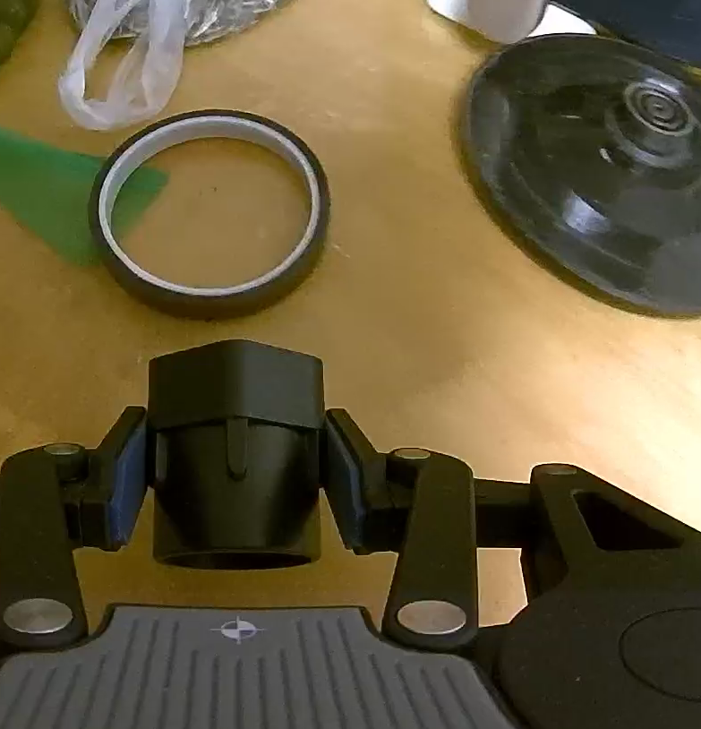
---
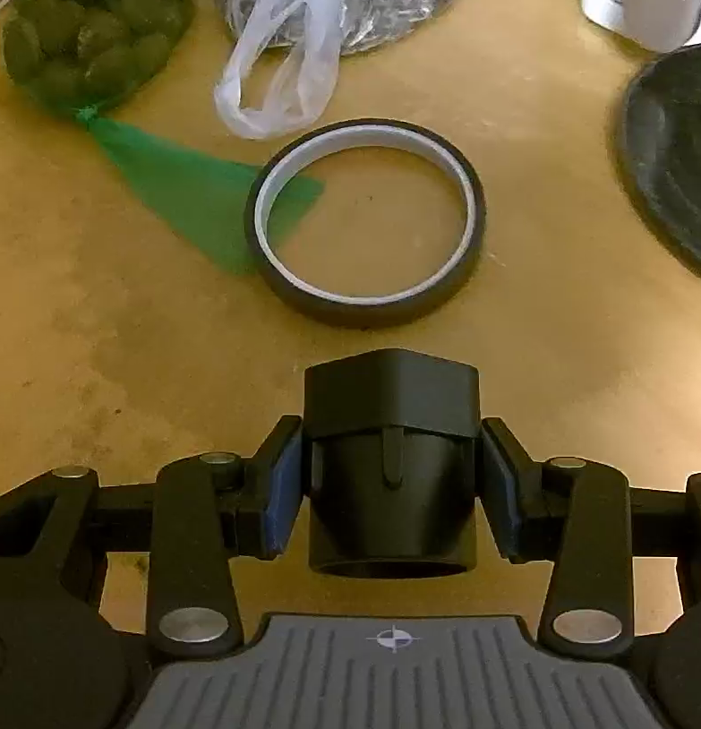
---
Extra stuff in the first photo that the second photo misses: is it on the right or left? Right
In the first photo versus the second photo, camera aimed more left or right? Right
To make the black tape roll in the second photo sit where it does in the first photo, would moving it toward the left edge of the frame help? Yes
